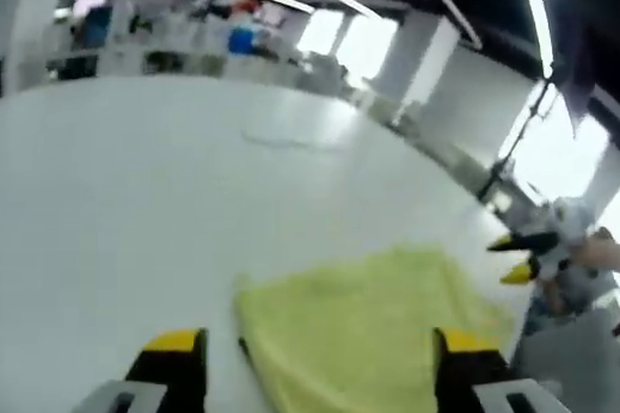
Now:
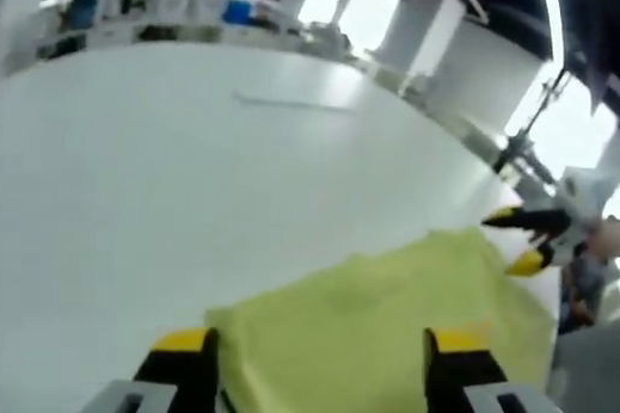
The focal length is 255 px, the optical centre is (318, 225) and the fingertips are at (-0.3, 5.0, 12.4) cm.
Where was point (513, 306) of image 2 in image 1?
[474, 309]
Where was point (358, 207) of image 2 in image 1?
[344, 228]
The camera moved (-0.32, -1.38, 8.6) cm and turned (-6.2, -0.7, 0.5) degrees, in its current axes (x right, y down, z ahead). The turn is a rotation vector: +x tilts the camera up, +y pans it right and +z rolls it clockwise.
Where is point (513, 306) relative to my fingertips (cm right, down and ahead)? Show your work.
Same point in image 1: (474, 309)
Lens distortion: too large to triangulate
Depth: about 22.7 cm
Right of the camera: about 23.3 cm
Down from the camera: about 9.6 cm
Offset = (right, down, depth) - fingertips = (23.3, 9.6, 22.7) - (-0.3, 5.0, 12.4) = (23.6, 4.6, 10.3) cm
Would closing now pinch that exact spot? no
